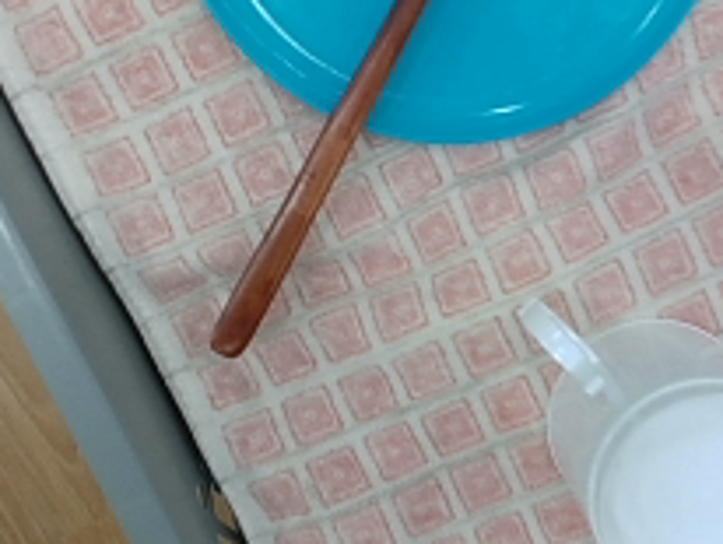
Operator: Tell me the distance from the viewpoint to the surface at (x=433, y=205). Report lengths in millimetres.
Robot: 361
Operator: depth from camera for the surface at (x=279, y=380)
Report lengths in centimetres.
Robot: 37.7
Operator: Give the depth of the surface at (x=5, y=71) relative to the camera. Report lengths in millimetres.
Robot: 363
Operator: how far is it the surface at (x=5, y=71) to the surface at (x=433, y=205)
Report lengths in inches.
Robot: 5.7
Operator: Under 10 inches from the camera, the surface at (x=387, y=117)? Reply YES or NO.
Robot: NO.
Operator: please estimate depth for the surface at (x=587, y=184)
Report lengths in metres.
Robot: 0.352
